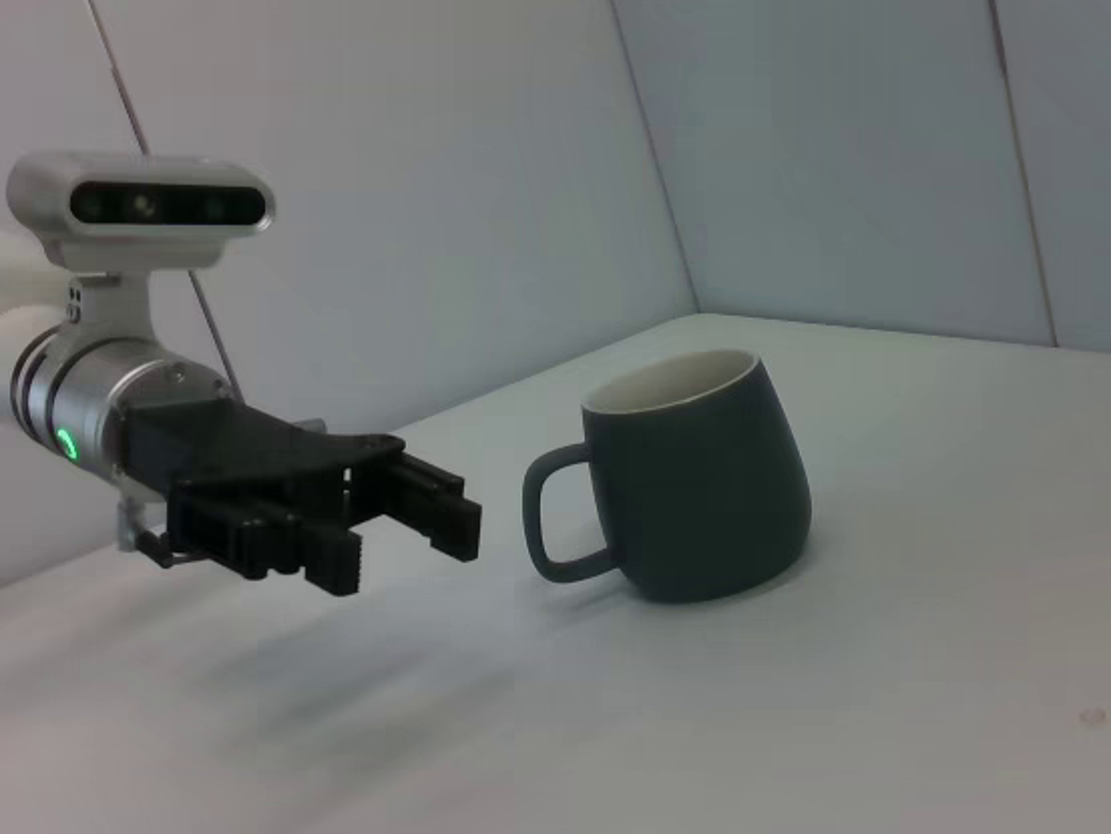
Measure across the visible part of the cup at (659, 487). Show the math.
Real size ≈ 13.0 cm
Edges: (525, 526), (797, 448)
Apparent size = √((797 - 525)² + (526 - 448)²) = 283 px
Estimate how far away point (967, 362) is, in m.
0.726
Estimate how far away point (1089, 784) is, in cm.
34.3
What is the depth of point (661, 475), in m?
0.499
